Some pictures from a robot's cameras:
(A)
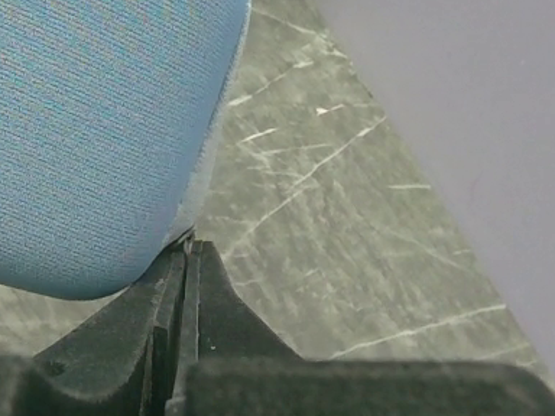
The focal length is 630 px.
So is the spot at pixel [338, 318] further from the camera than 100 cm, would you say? no
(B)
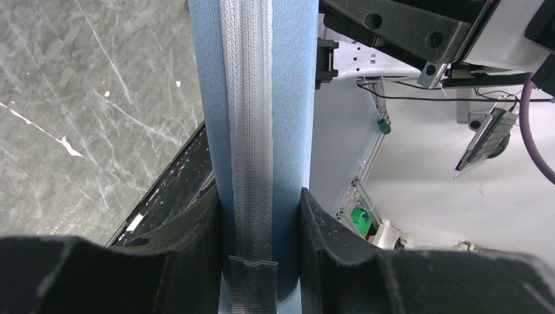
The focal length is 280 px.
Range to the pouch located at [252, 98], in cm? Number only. 8.8
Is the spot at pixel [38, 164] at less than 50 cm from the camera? yes
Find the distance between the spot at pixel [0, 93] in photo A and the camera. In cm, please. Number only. 10.0
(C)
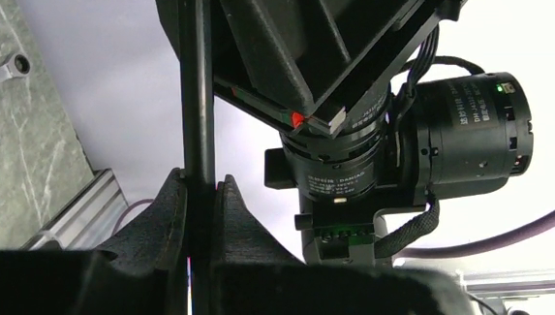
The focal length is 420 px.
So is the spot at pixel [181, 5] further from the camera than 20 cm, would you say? no
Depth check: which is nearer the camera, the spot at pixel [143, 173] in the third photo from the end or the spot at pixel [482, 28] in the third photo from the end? spot at pixel [143, 173] in the third photo from the end
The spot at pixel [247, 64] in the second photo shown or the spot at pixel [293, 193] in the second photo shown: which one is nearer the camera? spot at pixel [247, 64] in the second photo shown
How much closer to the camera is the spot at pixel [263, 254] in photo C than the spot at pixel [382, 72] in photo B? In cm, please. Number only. 40.5
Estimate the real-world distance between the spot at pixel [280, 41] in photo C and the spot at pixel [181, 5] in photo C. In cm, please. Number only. 2.8
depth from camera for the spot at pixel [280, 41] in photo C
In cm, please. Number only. 11.4
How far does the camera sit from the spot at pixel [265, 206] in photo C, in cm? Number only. 73.8
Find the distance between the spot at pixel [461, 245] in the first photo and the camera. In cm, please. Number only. 71.2
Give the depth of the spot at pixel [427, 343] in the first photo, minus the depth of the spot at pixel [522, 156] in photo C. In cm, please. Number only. 39.9
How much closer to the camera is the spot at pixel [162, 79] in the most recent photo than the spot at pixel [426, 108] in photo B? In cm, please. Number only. 42.0
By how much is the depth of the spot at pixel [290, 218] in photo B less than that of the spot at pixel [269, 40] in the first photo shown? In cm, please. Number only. 56.8
